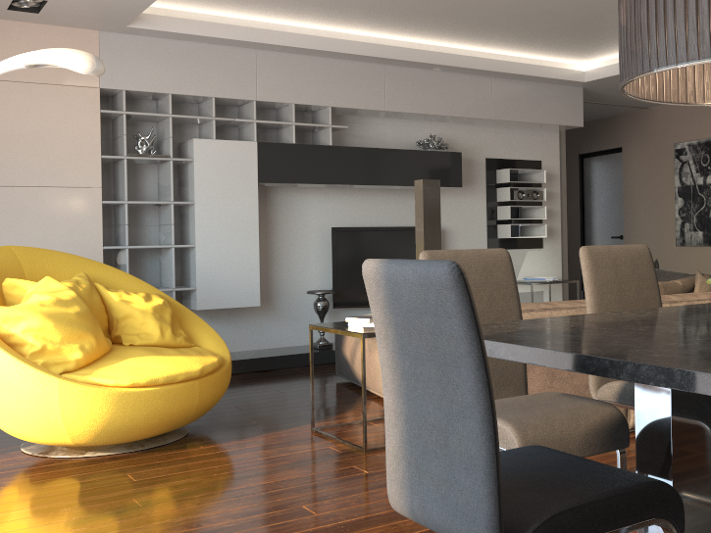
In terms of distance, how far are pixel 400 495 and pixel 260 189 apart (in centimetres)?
565

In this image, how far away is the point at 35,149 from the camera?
20.3ft

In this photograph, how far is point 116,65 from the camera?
6.40 metres

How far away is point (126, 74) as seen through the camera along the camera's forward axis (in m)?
6.43

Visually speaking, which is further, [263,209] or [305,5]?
[263,209]

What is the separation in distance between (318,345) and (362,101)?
2063mm

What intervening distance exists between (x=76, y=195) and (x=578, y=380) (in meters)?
3.87

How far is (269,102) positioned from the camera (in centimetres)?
695

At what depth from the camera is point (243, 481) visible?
3.75 m

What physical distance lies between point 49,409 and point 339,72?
13.3ft

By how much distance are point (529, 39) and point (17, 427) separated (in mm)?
5004

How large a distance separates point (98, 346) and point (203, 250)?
2.34 m

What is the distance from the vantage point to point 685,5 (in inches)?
77.3

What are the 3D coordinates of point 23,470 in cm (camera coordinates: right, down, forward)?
(-146, 91, 415)

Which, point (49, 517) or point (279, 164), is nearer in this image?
point (49, 517)

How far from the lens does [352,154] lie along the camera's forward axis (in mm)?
7252

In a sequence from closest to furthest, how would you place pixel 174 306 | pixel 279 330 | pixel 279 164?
1. pixel 174 306
2. pixel 279 164
3. pixel 279 330

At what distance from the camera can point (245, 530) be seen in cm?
312

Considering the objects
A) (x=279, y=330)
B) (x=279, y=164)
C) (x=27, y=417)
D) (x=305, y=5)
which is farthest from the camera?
(x=279, y=330)

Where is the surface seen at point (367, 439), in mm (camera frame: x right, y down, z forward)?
(64, 866, 4395)

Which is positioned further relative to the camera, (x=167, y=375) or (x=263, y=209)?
(x=263, y=209)

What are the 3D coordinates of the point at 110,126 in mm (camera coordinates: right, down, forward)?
(-1797, -1045, 6746)

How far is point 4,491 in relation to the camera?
3.83 meters
